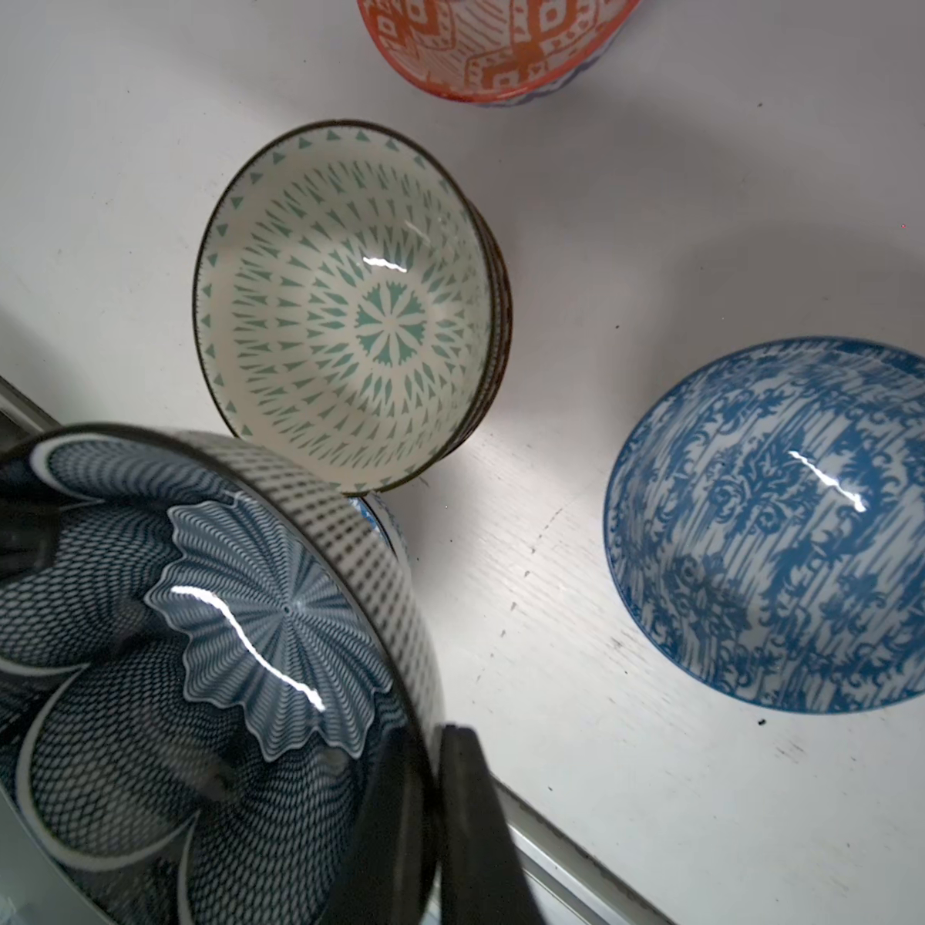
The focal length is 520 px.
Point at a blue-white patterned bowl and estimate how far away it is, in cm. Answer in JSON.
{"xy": [825, 509], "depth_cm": 20.2}
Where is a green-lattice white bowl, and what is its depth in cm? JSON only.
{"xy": [351, 280], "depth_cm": 22.3}
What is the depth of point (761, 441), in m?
0.206
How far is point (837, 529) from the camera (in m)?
0.200
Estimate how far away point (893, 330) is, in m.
0.195
